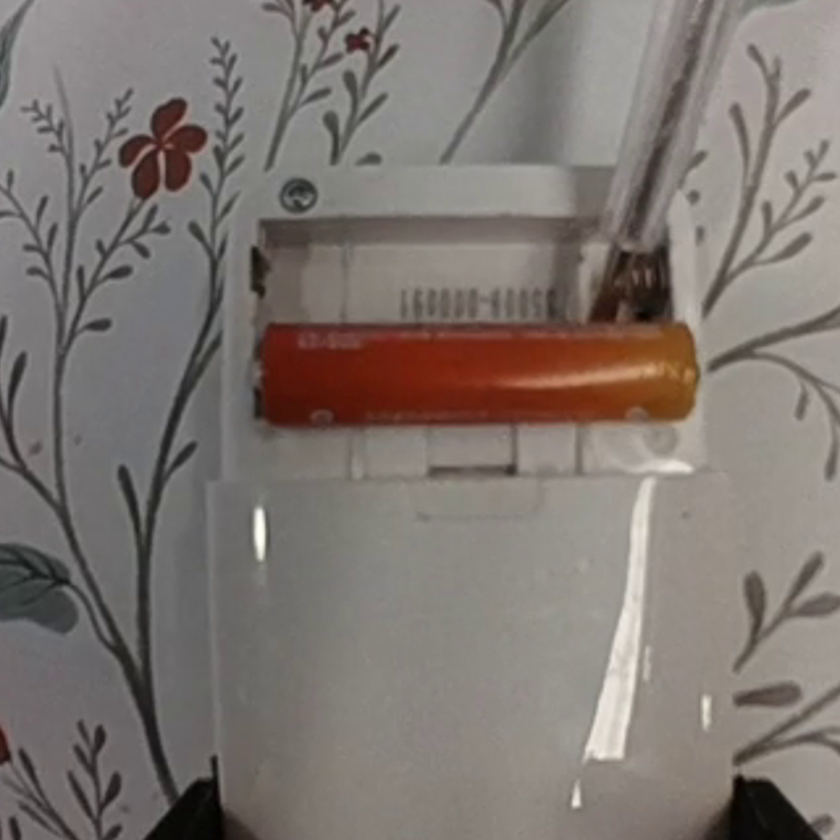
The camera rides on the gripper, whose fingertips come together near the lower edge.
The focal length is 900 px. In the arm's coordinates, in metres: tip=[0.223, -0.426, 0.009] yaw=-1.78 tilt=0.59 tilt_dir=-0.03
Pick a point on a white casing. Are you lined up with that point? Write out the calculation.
White casing: at (476, 628)
Going straight down, the gripper lands at: (482, 826)
Offset right in the image ≈ 0.002 m
Offset up in the image ≈ 0.025 m
Image right, in the arm's axes = (cos(yaw), sin(yaw)) = (cos(-1.78), sin(-1.78)) = (-0.208, -0.978)
Image up, in the arm's axes = (-sin(yaw), cos(yaw)) = (0.978, -0.208)
Move = offset right × image right + offset up × image up = 0.002 × (-0.208, -0.978) + 0.025 × (0.978, -0.208) = (0.024, -0.007) m
Goal = tip + move = (0.223, -0.426) + (0.024, -0.007) = (0.247, -0.433) m
Length of the move = √(0.024² + (-0.007)²) = 0.025 m
Lined up (within 0.02 m)? 0.025 ≥ 0.02, so no
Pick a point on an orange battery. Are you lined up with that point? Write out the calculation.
Orange battery: at (324, 374)
Going straight down, the gripper lands at: (482, 826)
Offset right in the image ≈ -0.014 m
Offset up in the image ≈ 0.050 m
Image right, in the arm's axes = (cos(yaw), sin(yaw)) = (cos(-1.78), sin(-1.78)) = (-0.208, -0.978)
Image up, in the arm's axes = (-sin(yaw), cos(yaw)) = (0.978, -0.208)
Move = offset right × image right + offset up × image up = -0.014 × (-0.208, -0.978) + 0.050 × (0.978, -0.208) = (0.052, 0.003) m
Goal = tip + move = (0.223, -0.426) + (0.052, 0.003) = (0.275, -0.423) m
Length of the move = √(0.052² + 0.003²) = 0.052 m
Lined up (within 0.02 m)? 0.052 ≥ 0.02, so no
